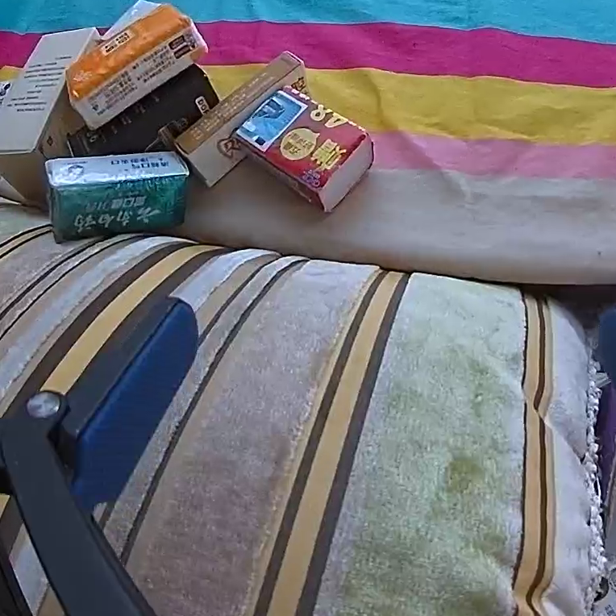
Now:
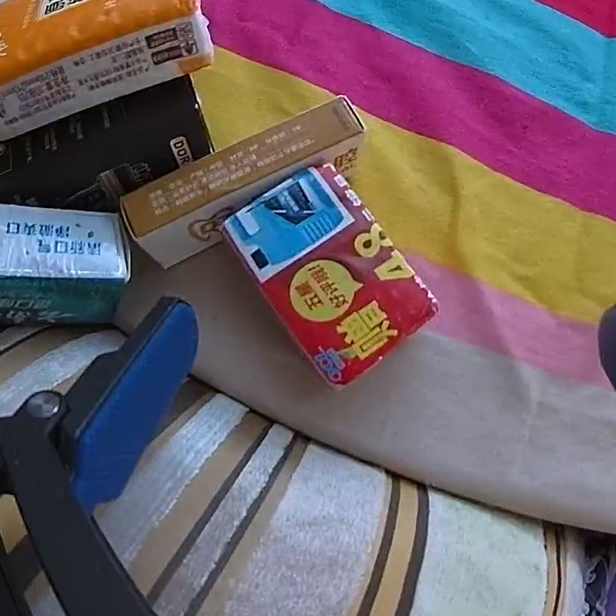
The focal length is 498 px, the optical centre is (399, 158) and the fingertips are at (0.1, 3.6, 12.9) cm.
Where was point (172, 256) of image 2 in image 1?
[212, 174]
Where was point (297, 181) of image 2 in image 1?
[272, 99]
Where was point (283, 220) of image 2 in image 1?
[268, 119]
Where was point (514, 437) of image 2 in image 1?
[459, 217]
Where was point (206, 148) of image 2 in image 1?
[216, 100]
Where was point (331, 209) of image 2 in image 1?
[293, 104]
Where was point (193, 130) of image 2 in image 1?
[206, 91]
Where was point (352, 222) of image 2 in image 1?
[307, 107]
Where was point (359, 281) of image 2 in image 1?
[317, 132]
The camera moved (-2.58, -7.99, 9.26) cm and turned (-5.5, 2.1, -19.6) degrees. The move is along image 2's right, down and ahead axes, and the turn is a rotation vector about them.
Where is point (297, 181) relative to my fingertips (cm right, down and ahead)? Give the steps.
Match in image 1: (272, 99)
Lens distortion: small
Without the rotation = (272, 99) rotated by (5.5, -2.1, 19.6) degrees = (286, 6)
Disparity in y = 6 - 181 = -175 px
Pixels from centre = 6 - 158 = -152 px
Depth = (focal length * move down - pixels from centre * move ahead) / disparity = (498 * (-7.99) - (-152) * 9.26) / (-175) = (-3979.02 - (-1407.52)) / (-175) = -2571.5 / (-175) = 14.7 cm
Right of the camera = (x - centre x) * depth / focal length = (297 - 399) * 14.7 / 498 = -3.0 cm
Down from the camera = (y - centre y) * depth / focal length = (181 - 158) * 14.7 / 498 = 0.7 cm
From the fingertips = (right, down, depth) - fingertips = (-3.0, 0.7, 14.7) - (0.1, 3.6, 12.9) = (-3.1, -2.9, 1.8) cm
Between the fingers? no
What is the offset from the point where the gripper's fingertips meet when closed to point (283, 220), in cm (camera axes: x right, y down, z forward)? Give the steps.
Match in image 1: (268, 119)
Lens distortion: small
Without the rotation = (268, 119) rotated by (5.5, -2.1, 19.6) degrees = (276, 24)
Disparity in y = 24 - 220 = -196 px
Pixels from centre = 24 - 158 = -134 px
Depth = (focal length * move down - pixels from centre * move ahead) / disparity = (498 * (-7.99) - (-134) * 9.26) / (-196) = (-3979.02 - (-1240.84)) / (-196) = -2738.18 / (-196) = 14.0 cm
Right of the camera: about -3.4 cm
Down from the camera: about 1.8 cm
From the fingertips = (right, down, depth) - fingertips = (-3.4, 1.8, 14.0) - (0.1, 3.6, 12.9) = (-3.5, -1.8, 1.1) cm
Between the fingers? no
